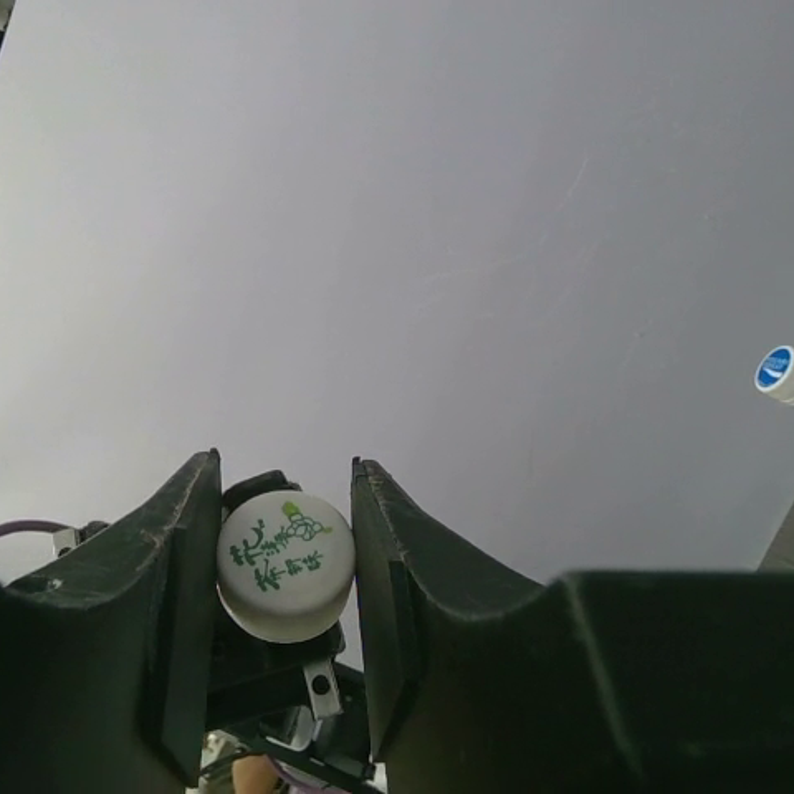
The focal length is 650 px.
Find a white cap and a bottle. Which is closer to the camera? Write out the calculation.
White cap: pixel (286, 545), depth ≈ 14.1 cm
Bottle: pixel (789, 376), depth ≈ 35.6 cm
Comparison: 14.1 < 35.6
Closer: white cap
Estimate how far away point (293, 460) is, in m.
0.731
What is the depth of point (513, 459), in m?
0.701
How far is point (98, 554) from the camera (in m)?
0.088
